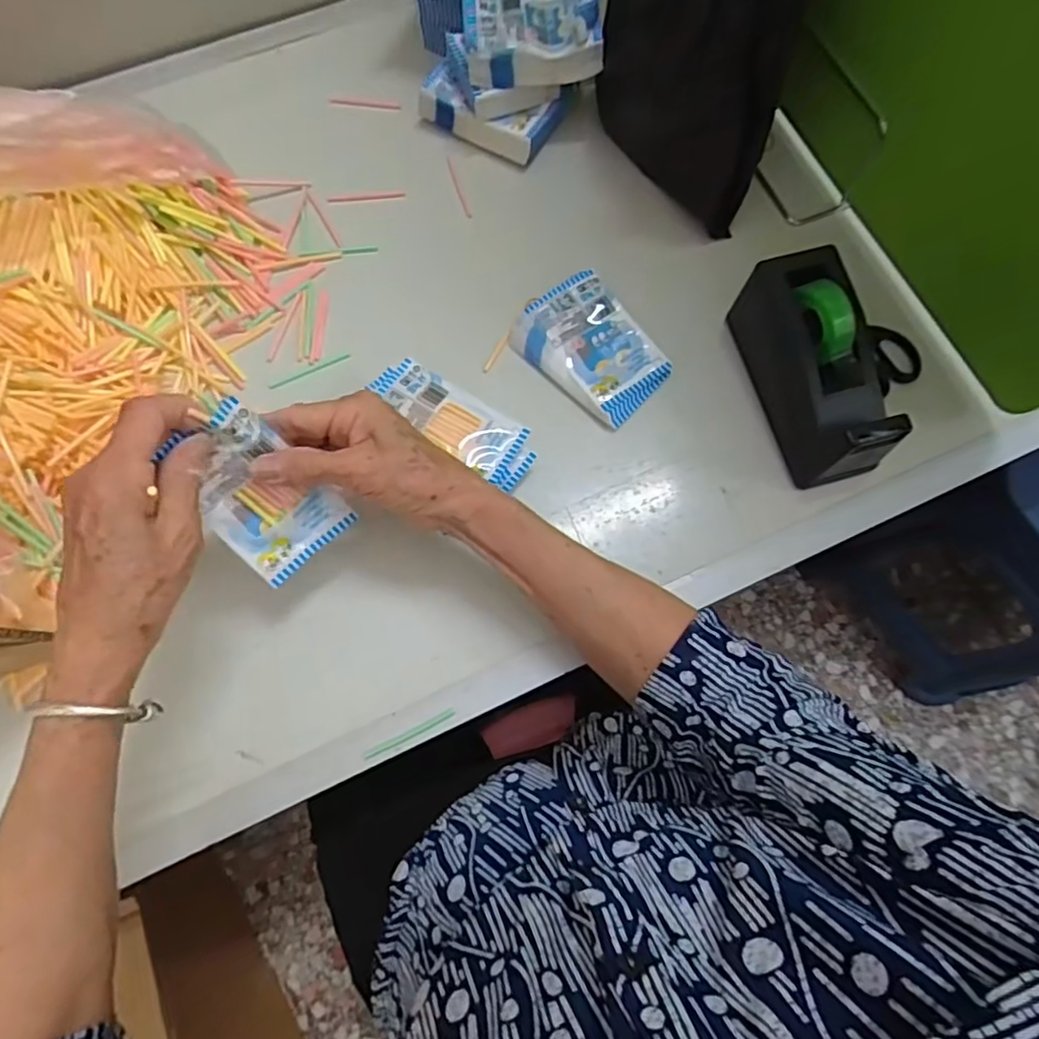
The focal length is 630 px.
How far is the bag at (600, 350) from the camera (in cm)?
48.0
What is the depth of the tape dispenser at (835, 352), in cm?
44.1
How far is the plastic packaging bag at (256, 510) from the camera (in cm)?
36.4
